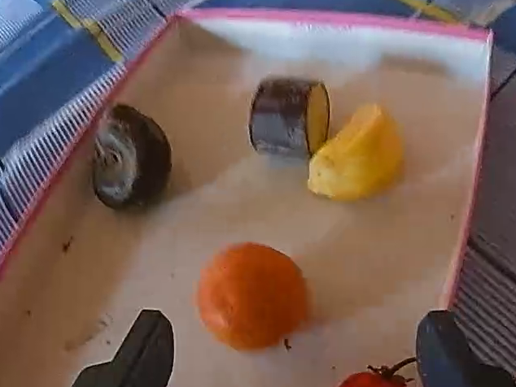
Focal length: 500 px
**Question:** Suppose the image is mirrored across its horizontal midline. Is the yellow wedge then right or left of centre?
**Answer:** Right

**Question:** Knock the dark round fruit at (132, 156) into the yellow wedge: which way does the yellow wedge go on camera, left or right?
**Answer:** Right

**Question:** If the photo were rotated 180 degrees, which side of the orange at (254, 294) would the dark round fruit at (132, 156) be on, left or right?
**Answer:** Right

